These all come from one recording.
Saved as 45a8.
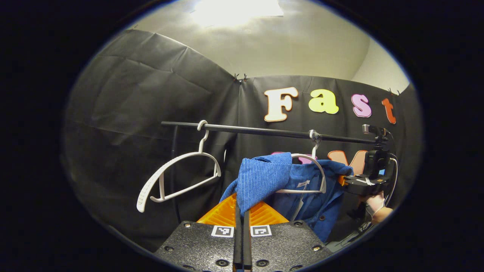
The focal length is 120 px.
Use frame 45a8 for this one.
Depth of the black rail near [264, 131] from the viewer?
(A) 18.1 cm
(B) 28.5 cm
B
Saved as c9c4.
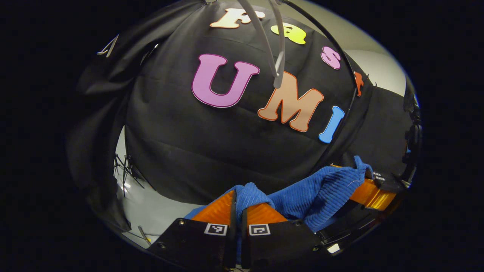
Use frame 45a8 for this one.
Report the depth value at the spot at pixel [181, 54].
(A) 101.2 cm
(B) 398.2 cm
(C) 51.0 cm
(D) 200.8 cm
C
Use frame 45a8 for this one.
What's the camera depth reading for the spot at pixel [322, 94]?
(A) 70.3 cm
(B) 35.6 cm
A
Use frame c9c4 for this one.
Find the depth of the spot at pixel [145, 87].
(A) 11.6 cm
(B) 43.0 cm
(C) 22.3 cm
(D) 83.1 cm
B
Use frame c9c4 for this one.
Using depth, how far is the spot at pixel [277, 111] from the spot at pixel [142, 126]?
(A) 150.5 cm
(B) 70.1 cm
B
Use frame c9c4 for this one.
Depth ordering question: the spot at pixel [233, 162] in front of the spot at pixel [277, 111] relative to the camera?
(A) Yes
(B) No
B
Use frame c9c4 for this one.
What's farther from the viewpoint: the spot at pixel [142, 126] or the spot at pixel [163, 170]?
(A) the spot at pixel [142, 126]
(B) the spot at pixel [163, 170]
B
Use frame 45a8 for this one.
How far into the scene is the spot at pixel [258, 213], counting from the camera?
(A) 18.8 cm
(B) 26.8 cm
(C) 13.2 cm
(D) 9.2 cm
D
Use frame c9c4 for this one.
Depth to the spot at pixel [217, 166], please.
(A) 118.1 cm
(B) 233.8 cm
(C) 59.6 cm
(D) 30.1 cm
C
